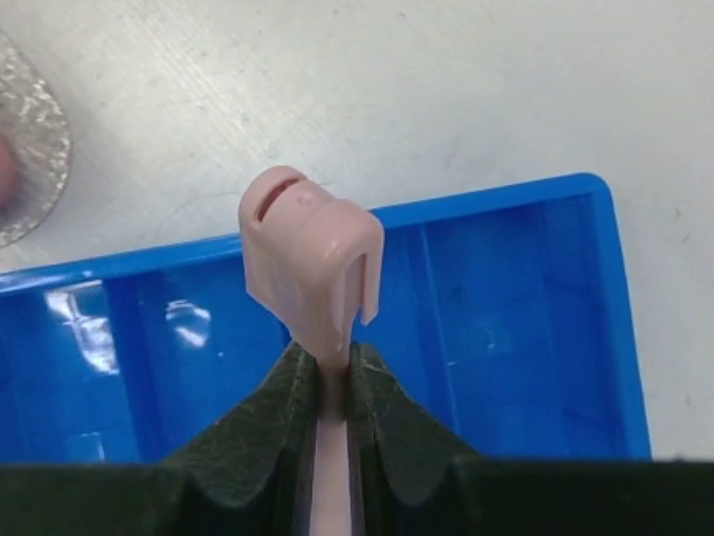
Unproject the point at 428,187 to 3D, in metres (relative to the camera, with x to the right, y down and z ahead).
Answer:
(0.044, -0.049, 0.401)

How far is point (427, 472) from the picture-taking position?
0.08m

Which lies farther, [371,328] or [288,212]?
[371,328]

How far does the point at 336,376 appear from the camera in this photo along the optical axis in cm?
12.6

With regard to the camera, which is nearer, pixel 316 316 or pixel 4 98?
pixel 316 316

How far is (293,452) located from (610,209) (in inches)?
11.07

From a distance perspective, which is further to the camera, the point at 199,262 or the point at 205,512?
the point at 199,262

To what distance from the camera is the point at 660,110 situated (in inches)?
16.22

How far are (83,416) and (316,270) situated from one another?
1.105ft

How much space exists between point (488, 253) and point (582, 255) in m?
0.07

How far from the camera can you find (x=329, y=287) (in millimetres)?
98

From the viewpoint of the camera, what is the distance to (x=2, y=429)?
0.35 meters

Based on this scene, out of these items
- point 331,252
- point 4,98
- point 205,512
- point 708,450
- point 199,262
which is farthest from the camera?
point 708,450

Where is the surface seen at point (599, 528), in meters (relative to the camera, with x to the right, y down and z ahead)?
(0.012, 0.013, 0.032)

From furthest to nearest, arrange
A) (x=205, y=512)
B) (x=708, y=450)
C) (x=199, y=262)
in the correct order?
(x=708, y=450) > (x=199, y=262) > (x=205, y=512)

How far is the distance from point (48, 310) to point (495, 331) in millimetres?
268

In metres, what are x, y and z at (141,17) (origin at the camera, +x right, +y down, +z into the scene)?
(-0.127, -0.147, 0.380)

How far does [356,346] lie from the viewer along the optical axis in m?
0.14

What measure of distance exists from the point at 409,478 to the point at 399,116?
34.4 centimetres

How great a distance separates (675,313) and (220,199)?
0.29 meters

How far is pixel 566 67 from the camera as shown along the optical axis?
1.330ft

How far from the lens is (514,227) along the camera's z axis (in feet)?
1.32

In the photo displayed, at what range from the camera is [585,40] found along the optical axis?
40.6 cm
